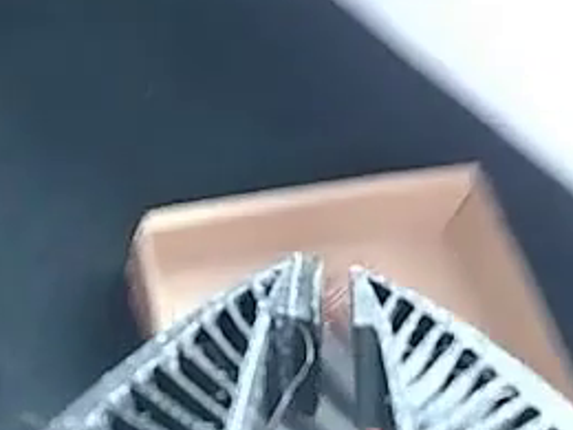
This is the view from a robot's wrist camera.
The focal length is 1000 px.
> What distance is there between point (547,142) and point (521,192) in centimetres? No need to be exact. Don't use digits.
three centimetres
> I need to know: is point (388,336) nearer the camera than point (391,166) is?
yes
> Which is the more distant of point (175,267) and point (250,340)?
point (175,267)
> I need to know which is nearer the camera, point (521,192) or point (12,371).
point (12,371)
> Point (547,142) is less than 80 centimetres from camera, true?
yes
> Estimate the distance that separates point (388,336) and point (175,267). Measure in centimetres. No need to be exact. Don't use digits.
thirty-three centimetres
